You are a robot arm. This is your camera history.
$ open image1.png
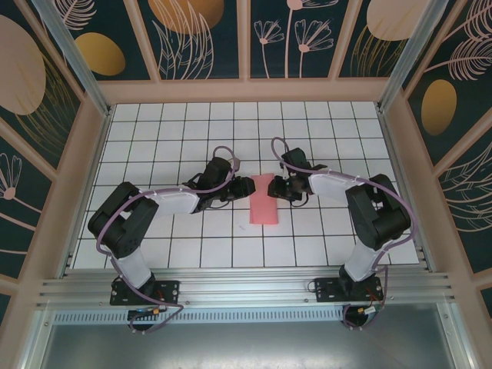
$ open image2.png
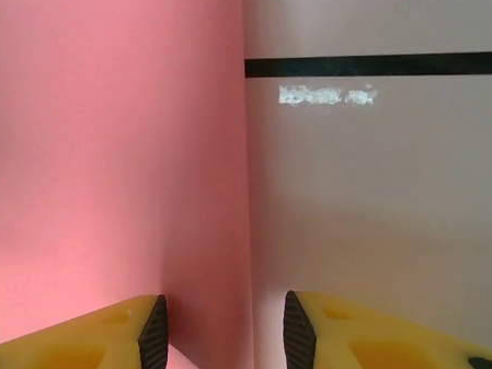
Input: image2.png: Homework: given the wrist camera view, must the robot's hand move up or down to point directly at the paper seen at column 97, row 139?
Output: up
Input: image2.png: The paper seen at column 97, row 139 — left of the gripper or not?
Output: yes
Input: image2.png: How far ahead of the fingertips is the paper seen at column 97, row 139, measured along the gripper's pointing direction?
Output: about 27 millimeters
